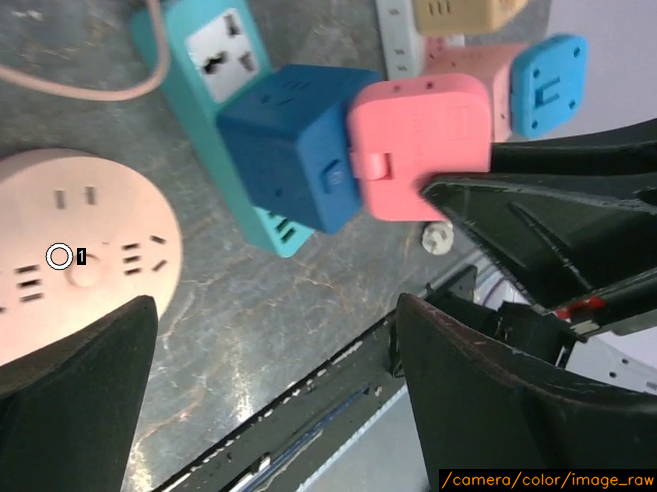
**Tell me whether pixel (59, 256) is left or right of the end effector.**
left

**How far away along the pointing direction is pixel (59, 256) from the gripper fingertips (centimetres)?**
3.5

